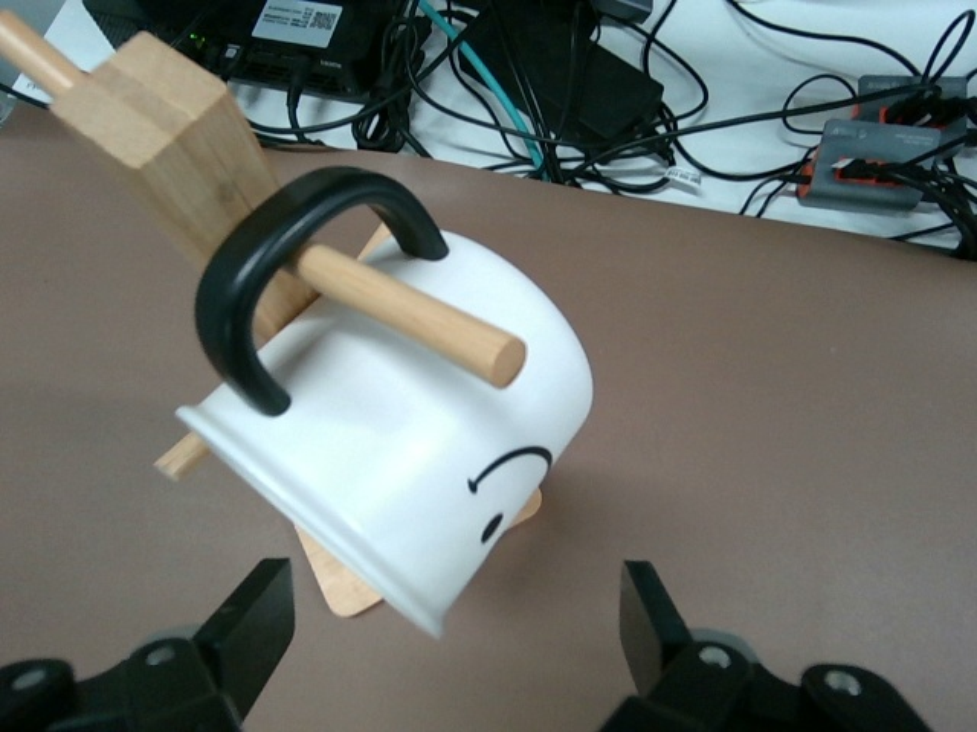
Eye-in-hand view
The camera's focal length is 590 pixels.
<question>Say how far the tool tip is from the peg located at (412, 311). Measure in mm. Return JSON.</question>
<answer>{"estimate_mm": 92}</answer>
